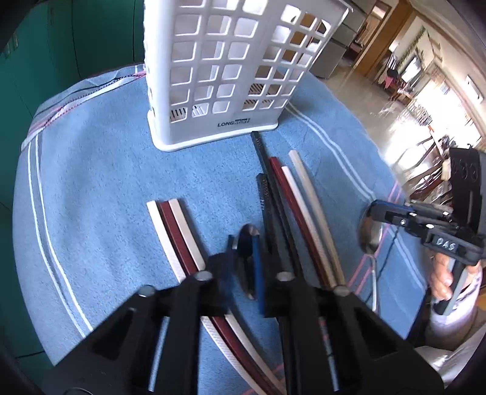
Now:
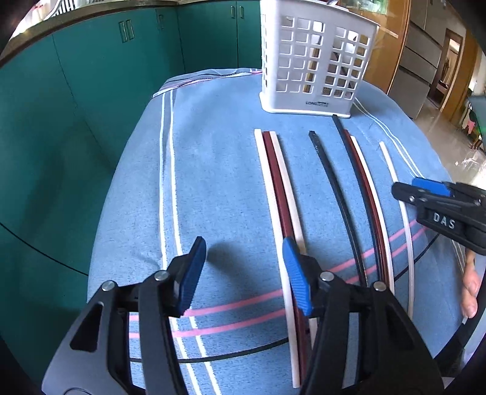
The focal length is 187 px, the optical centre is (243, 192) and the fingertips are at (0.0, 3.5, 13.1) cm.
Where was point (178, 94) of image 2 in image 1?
[44, 143]
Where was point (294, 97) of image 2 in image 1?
[199, 122]
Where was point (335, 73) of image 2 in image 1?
[266, 77]
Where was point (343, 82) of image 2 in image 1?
[276, 88]
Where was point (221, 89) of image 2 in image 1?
[95, 118]
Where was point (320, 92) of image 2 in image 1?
[240, 107]
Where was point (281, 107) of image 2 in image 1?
[180, 139]
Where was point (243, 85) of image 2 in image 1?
[125, 102]
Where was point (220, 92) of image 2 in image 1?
[93, 126]
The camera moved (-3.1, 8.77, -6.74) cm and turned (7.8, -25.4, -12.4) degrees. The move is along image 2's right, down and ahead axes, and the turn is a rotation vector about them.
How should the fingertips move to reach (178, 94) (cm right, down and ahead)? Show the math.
Match in image 1: (44, 143)
Lens distortion: too large to triangulate
Depth ≈ 26.6 cm
Right of the camera ≈ -10.8 cm
Down from the camera ≈ -16.3 cm
From the fingertips = (right, down, depth) - fingertips = (-10.8, -16.3, 26.6) - (0.0, 3.5, 13.1) = (-10.8, -19.8, 13.5) cm
If I closed now, would that point be between the fingertips? no
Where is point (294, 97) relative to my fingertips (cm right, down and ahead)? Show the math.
Match in image 1: (199, 122)
Lens distortion: too large to triangulate
Depth ≈ 21.7 cm
Right of the camera ≈ 6.8 cm
Down from the camera ≈ -12.5 cm
From the fingertips = (right, down, depth) - fingertips = (6.8, -12.5, 21.7) - (0.0, 3.5, 13.1) = (6.8, -16.0, 8.6) cm
If I closed now, would that point be between the fingertips? no
